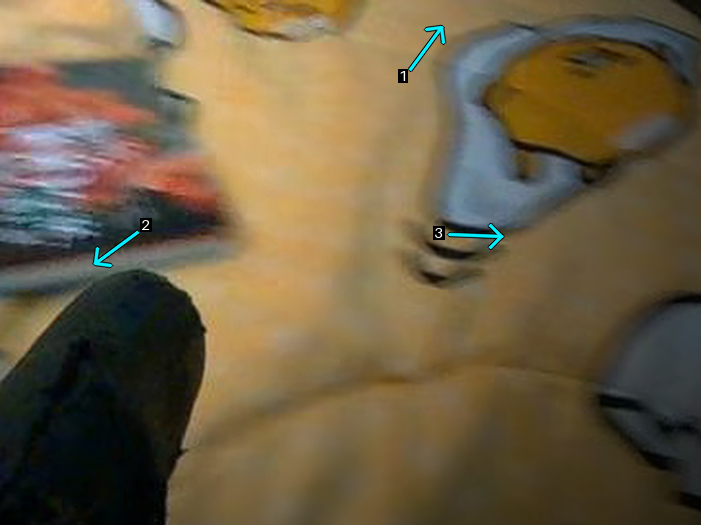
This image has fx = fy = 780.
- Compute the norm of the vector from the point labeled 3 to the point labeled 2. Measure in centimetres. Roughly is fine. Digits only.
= 17
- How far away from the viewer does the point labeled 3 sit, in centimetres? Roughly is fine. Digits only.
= 35
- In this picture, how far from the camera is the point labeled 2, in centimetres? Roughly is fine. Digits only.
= 32
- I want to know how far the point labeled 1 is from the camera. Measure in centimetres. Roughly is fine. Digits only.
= 50
